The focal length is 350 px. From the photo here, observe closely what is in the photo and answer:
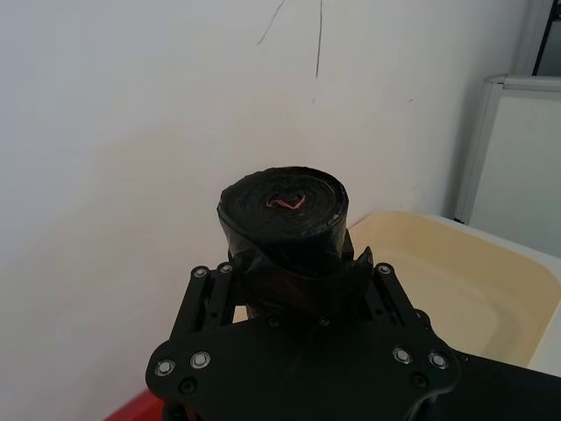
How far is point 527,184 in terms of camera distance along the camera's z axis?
65.9cm

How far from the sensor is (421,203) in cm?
65.9

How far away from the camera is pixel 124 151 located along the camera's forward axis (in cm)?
25.0

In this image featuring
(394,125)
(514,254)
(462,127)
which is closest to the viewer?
(514,254)

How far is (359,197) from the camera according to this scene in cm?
49.8

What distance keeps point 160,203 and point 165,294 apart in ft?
0.293

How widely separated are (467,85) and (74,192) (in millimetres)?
665

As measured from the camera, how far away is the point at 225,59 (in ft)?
0.916

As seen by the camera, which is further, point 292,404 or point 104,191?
point 104,191

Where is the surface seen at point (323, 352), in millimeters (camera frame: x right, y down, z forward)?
(12, 40, 101)

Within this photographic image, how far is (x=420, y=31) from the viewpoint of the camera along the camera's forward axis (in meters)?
0.461

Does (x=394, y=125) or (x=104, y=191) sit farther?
(x=394, y=125)

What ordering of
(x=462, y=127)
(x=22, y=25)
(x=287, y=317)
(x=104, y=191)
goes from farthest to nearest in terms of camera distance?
(x=462, y=127) → (x=104, y=191) → (x=22, y=25) → (x=287, y=317)

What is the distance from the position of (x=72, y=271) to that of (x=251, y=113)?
195 mm

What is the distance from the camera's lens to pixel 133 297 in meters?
0.296

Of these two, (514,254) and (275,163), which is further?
(514,254)

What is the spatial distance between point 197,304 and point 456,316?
42.0cm

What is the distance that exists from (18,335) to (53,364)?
0.041 m

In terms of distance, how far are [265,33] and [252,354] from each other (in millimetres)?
276

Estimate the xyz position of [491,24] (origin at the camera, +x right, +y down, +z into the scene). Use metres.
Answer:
(0.378, -0.342, 0.614)

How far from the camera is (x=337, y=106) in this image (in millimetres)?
397

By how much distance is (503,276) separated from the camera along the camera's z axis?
45.2 cm

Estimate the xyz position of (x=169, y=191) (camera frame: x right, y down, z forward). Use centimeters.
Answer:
(-9.2, -1.9, 28.6)
